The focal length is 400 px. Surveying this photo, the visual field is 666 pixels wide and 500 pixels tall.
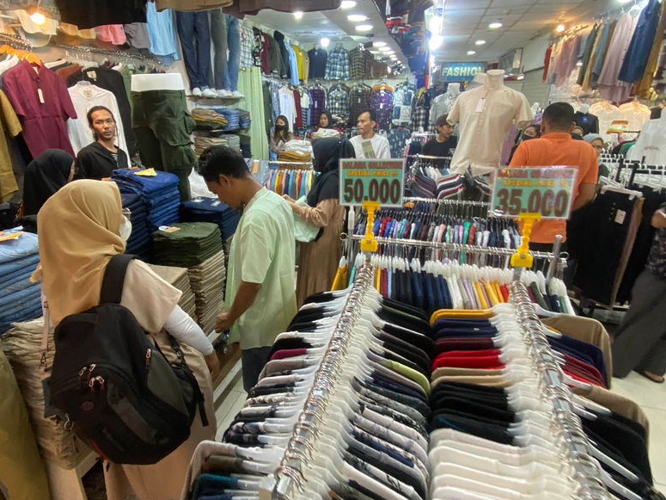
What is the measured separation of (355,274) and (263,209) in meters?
0.53

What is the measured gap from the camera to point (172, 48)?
4.55 m

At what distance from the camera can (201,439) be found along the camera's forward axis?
5.97 feet

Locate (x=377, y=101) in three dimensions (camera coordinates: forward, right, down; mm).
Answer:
(8834, 940, -3228)

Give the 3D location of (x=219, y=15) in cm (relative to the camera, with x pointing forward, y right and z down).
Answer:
(501, -146, -299)

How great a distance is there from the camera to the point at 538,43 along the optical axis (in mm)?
11712

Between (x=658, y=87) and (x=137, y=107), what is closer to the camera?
(x=137, y=107)

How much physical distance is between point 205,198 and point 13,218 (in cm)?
170

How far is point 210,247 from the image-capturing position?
286 centimetres

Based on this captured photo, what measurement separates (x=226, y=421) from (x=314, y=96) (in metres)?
7.75

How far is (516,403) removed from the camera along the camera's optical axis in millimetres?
1059

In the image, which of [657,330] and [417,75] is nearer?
[657,330]

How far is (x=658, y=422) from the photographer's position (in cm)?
282

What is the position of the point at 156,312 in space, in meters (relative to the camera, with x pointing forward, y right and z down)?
(1.51, -0.69, 0.25)

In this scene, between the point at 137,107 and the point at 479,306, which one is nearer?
the point at 479,306

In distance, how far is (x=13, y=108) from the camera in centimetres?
308

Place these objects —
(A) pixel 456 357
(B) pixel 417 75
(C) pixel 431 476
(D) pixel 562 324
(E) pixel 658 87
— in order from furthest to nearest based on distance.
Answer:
(B) pixel 417 75 > (E) pixel 658 87 > (D) pixel 562 324 > (A) pixel 456 357 > (C) pixel 431 476

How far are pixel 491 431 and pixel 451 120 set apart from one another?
388 centimetres

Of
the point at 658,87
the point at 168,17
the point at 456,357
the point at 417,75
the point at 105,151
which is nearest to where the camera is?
the point at 456,357

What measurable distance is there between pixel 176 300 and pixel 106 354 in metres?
0.35

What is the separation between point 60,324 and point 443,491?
127 centimetres

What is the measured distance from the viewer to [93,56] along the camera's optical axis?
4075 millimetres

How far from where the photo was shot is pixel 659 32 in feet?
16.5
